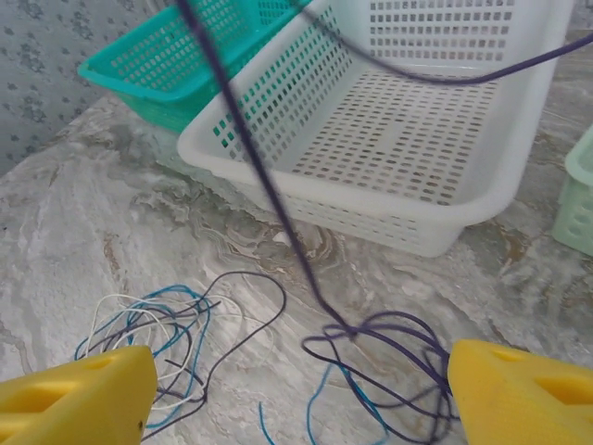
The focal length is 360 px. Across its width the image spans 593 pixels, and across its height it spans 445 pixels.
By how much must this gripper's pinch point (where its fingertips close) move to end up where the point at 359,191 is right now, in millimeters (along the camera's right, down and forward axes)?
(37, -55, 133)

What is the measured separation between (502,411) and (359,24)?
0.498 metres

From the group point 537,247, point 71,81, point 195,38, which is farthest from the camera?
point 71,81

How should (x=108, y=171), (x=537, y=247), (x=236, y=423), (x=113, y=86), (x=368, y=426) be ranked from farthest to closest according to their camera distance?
(x=108, y=171) → (x=113, y=86) → (x=537, y=247) → (x=236, y=423) → (x=368, y=426)

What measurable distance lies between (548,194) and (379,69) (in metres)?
0.277

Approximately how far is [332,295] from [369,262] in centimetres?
4.3

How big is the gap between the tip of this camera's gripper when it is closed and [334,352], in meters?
0.192

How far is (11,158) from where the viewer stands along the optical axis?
64.3 centimetres

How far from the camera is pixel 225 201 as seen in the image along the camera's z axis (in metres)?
0.409

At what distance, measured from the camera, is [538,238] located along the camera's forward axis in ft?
0.945

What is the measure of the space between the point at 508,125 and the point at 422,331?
0.163m

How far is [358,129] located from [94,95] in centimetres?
59.8

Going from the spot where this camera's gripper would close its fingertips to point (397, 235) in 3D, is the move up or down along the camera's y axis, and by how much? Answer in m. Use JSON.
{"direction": "up", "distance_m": 0.026}

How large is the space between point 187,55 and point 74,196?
29.2 centimetres

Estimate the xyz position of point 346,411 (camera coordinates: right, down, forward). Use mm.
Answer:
(34, 129, 246)

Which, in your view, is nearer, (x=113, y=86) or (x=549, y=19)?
(x=549, y=19)

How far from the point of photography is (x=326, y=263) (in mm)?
324

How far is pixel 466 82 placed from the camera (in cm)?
41.8

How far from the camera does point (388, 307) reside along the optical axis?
0.285 m

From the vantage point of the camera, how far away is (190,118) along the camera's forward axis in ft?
1.327

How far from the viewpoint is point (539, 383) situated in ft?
0.227

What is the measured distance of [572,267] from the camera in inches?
10.53

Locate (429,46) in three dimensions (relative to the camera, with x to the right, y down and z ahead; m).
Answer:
(0.164, -0.219, 0.447)

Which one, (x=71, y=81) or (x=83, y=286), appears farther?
(x=71, y=81)

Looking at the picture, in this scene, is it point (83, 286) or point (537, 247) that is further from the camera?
point (83, 286)

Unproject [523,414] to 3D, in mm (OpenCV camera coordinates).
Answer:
(41, 35, 65)

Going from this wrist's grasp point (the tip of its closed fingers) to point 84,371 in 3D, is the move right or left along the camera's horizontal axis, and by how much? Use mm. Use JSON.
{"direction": "left", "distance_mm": 46}
